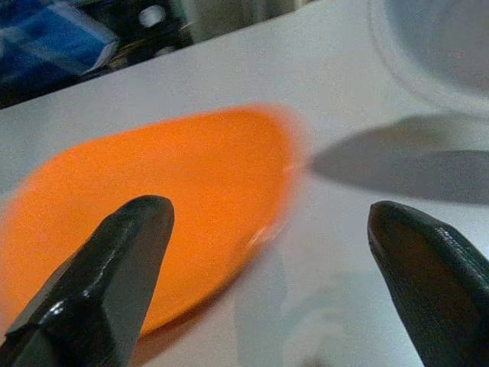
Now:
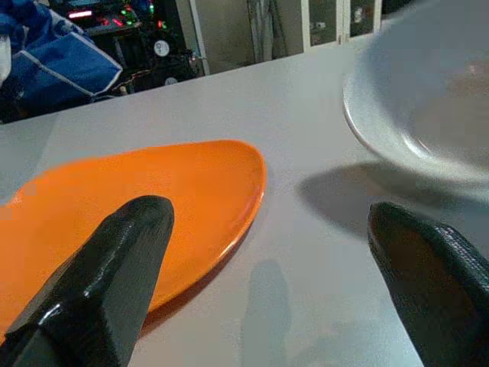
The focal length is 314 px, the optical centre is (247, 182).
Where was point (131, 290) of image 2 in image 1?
on the gripper
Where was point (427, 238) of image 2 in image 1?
on the gripper
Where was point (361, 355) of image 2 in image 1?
out of view
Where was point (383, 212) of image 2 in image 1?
on the gripper
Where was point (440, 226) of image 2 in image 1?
on the gripper
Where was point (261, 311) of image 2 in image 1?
hidden
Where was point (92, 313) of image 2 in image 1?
on the gripper
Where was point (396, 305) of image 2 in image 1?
on the gripper
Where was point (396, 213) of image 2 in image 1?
on the gripper
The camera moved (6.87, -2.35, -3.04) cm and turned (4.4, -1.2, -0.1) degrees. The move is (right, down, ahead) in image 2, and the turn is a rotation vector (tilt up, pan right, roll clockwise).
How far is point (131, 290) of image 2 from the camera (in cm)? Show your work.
Same point in image 1: it moves with the camera, so can't triangulate
Depth by eye ~ 7.1 cm
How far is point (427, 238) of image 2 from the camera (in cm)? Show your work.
Same point in image 1: it moves with the camera, so can't triangulate
Depth by eye ~ 7.3 cm
